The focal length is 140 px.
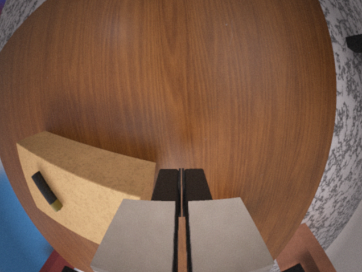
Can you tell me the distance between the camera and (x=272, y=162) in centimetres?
15.3

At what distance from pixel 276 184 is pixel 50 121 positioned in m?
0.339

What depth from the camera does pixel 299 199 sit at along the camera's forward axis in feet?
0.558

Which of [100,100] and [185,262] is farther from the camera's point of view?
[185,262]

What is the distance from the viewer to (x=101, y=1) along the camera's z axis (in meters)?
0.105

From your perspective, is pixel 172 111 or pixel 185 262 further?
pixel 185 262

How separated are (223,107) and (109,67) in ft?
0.425

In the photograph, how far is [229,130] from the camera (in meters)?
0.145

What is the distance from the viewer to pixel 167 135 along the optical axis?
0.150 metres

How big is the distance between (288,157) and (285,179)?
0.118 ft

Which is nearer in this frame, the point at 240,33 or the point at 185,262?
the point at 240,33

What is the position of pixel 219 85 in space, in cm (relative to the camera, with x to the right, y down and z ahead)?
(3.9, -4.9, 13.3)

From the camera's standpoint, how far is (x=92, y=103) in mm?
144

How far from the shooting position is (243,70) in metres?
0.127

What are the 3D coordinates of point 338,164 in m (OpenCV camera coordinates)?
(1.999, 0.363, 1.007)

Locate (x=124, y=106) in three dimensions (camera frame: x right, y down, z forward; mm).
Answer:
(-60, -32, 143)

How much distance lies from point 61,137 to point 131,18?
179mm

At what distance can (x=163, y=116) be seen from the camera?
145 millimetres

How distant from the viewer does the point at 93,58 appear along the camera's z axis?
5.07 inches

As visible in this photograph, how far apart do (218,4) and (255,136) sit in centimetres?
15.3

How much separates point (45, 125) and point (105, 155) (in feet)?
0.443
